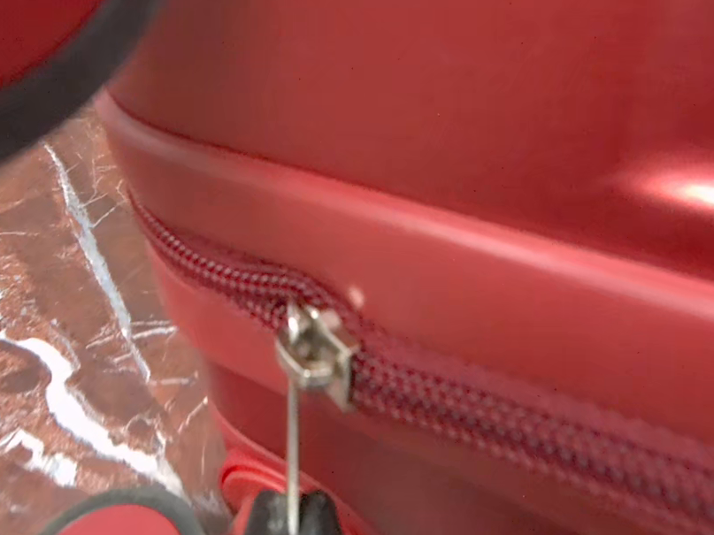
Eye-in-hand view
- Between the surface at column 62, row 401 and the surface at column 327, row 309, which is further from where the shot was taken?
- That's the surface at column 62, row 401.
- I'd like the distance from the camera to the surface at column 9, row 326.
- 26 centimetres.
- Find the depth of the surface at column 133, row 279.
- It's 27 centimetres away.
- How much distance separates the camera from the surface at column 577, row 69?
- Estimated at 6 centimetres.
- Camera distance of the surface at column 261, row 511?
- 9 centimetres.
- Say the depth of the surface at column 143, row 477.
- About 21 centimetres.
